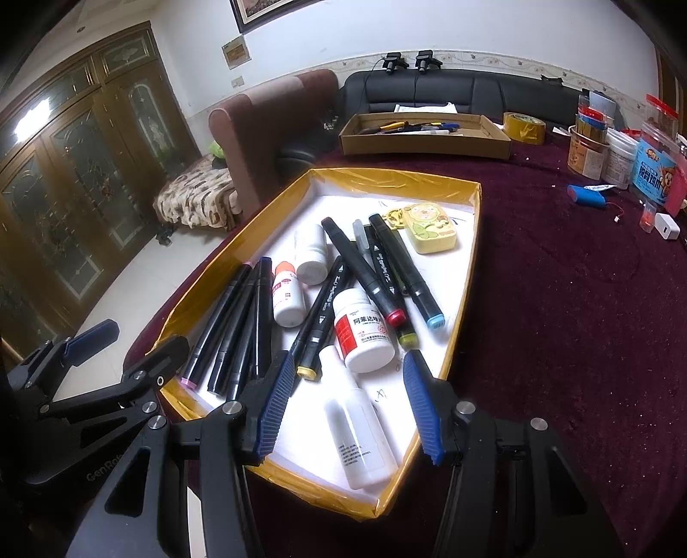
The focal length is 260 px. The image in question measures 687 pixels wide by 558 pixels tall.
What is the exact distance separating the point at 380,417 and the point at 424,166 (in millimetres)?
367

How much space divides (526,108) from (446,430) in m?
1.59

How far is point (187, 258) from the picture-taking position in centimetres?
179.1

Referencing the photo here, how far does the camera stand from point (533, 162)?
13.61 inches

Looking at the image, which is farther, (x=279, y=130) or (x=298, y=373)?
(x=279, y=130)

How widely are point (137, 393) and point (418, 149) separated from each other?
46.4 centimetres

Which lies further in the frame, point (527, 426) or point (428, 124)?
point (428, 124)

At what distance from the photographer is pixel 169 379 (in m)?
0.11

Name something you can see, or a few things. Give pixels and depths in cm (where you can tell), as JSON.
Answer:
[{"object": "cardboard tray", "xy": [425, 137], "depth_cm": 36.4}, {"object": "slim white bottle", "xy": [358, 433], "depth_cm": 12.8}, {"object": "tape roll", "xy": [524, 126], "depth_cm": 38.8}, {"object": "blue cylinder", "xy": [586, 195]}, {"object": "red label", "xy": [363, 330], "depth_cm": 16.8}, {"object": "yellow cartoon case", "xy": [432, 231], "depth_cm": 23.9}]

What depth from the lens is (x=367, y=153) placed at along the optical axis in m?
0.41

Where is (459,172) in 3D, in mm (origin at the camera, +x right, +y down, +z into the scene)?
(172, -179, 347)

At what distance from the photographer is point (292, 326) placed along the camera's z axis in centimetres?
21.6

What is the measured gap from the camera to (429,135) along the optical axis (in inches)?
14.13

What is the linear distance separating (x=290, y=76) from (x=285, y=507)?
1.83m

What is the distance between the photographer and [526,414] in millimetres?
135

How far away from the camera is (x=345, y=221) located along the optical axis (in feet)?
1.00

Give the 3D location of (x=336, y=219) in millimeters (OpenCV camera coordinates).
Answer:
(-12, -85, 311)

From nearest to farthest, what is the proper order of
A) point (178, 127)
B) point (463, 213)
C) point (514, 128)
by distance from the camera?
point (463, 213) → point (514, 128) → point (178, 127)
